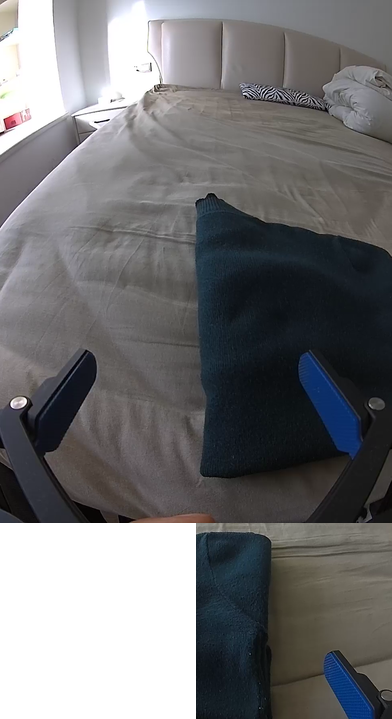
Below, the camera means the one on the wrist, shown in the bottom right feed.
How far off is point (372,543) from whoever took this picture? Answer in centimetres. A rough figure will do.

32 cm

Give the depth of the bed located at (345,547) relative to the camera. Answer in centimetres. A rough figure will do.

31 cm

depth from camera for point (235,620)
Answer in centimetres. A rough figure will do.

19 cm

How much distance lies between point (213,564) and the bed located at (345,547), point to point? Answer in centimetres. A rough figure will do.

21 cm

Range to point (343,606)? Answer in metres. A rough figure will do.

0.25 m

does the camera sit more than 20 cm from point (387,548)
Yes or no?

Yes

